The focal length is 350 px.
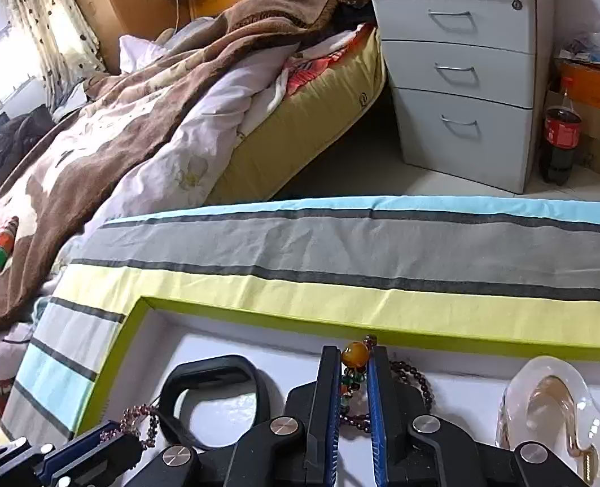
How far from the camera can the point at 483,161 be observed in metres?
0.816

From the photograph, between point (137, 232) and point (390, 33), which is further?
point (390, 33)

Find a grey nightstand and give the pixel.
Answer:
(460, 73)

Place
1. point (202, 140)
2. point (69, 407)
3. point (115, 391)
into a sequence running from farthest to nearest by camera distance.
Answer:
1. point (202, 140)
2. point (69, 407)
3. point (115, 391)

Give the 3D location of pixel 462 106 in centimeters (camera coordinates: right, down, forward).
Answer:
(38.7, -34.7, 74.4)

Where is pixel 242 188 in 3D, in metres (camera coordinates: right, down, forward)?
(-0.115, -0.110, 0.680)

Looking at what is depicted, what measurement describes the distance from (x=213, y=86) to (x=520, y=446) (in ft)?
2.400

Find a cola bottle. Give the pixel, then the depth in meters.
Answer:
(559, 135), 0.665 meters

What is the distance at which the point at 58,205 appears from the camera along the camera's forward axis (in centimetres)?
57.8

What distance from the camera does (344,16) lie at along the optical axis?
2.669 ft

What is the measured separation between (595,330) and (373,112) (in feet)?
3.209

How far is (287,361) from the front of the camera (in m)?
0.174

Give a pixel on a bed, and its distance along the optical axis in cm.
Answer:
(127, 129), 79.1 cm

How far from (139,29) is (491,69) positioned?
1.848 meters

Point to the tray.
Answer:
(398, 329)

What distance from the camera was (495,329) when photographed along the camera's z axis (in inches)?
5.80

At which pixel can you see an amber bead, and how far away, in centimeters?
(356, 355), 11.8 centimeters

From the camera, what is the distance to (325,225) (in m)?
0.232

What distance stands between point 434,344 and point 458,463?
3.01 inches

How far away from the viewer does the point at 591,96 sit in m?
0.613

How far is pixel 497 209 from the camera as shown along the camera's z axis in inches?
7.61
